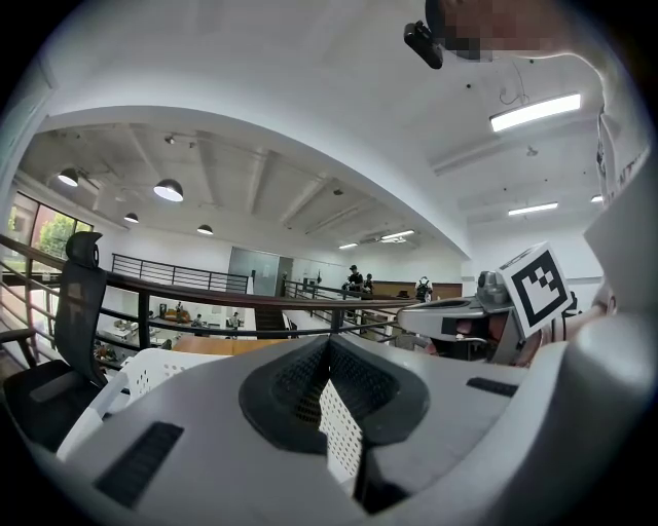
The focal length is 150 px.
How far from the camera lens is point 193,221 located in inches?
193.55

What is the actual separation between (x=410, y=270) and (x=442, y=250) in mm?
1379

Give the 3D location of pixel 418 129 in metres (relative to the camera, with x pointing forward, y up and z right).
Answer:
(1.867, 2.131, 1.492)

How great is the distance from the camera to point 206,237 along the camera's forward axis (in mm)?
5310

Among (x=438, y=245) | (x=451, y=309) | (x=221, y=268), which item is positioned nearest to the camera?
(x=451, y=309)

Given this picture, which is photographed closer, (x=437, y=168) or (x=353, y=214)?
(x=437, y=168)

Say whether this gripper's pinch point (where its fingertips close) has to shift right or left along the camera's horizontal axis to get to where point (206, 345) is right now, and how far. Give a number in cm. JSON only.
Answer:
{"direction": "left", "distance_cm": 55.7}

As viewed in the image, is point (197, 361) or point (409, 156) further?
point (409, 156)

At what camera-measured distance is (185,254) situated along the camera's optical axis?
4.849m

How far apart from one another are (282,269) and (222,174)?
4.223 m

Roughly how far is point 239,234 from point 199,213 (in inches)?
73.59

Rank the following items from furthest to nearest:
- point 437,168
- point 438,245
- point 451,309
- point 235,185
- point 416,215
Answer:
point 438,245, point 235,185, point 437,168, point 416,215, point 451,309

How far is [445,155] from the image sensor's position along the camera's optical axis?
2.184 metres

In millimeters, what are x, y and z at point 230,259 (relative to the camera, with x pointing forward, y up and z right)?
(5691, 30, -3903)

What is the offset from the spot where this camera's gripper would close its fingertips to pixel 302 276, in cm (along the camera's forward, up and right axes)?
(631.0, -64.9, -104.2)

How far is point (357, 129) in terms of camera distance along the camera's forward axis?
1.475 metres

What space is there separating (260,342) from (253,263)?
19.674 ft

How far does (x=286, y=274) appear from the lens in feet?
21.552

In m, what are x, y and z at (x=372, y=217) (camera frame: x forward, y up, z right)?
(5.093, 1.472, 1.546)

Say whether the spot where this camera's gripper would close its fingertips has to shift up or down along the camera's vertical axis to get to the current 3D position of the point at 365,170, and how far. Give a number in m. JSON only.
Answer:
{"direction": "up", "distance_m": 0.963}

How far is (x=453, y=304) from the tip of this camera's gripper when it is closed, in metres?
0.185

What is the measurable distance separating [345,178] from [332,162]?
0.244 metres

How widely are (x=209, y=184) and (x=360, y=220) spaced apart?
5223 millimetres

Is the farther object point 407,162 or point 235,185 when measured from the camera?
point 235,185

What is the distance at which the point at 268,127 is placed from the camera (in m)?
0.909

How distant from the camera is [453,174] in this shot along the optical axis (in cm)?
240.0

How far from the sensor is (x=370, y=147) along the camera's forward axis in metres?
1.553
